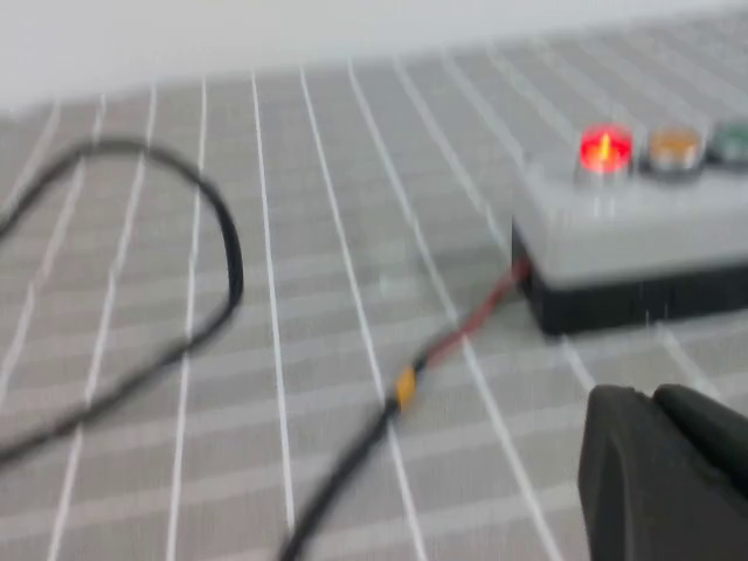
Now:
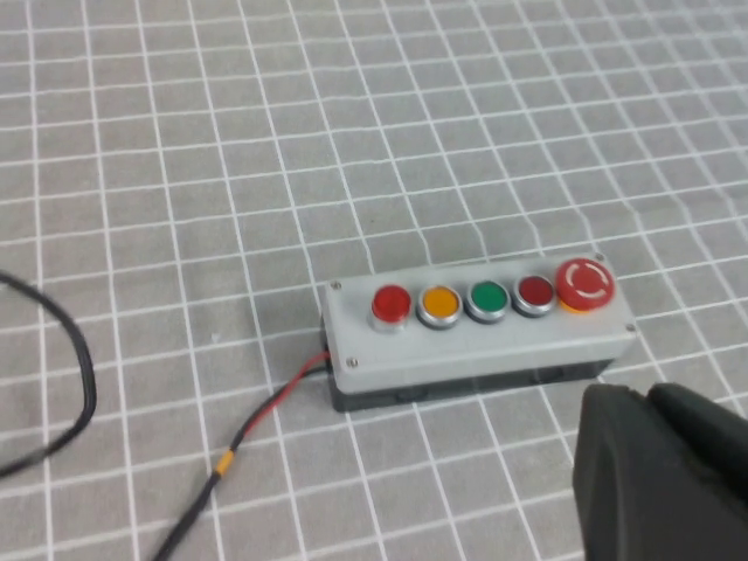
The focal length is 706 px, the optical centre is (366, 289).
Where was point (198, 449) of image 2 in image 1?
[367, 385]
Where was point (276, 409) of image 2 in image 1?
[466, 338]
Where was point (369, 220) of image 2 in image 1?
hidden
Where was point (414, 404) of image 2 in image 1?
[659, 324]
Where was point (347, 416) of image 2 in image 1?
[565, 339]
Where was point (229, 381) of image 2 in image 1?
[403, 320]
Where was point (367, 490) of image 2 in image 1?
hidden
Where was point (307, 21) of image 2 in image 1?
[463, 55]
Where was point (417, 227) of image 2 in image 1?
hidden
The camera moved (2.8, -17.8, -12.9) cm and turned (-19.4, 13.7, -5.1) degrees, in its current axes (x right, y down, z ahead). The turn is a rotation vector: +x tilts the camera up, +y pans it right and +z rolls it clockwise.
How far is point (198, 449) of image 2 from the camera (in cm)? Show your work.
Same point in image 1: (367, 385)
Lens distortion: small
With the camera's turn undone = (367, 385) rotated by (19.4, -13.7, 5.1) degrees = (194, 134)
Shift in y = 134 - 449 = -315 px
Pixels from centre = 134 - 289 = -155 px
Depth = (focal length · move down - pixels from centre · move ahead) / shift = (706 · (-17.8) - (-155) · (-12.9)) / (-315) = (-12566.8 - 1999.5) / (-315) = -14566.3 / (-315) = 46.2 cm
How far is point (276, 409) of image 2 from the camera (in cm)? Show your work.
Same point in image 1: (466, 338)
Lens distortion: small
With the camera's turn undone = (466, 338) rotated by (19.4, -13.7, 5.1) degrees = (302, 95)
Shift in y = 95 - 409 = -314 px
Pixels from centre = 95 - 289 = -194 px
Depth = (focal length · move down - pixels from centre · move ahead) / shift = (706 · (-17.8) - (-194) · (-12.9)) / (-314) = (-12566.8 - 2502.6) / (-314) = -15069.4 / (-314) = 48.0 cm
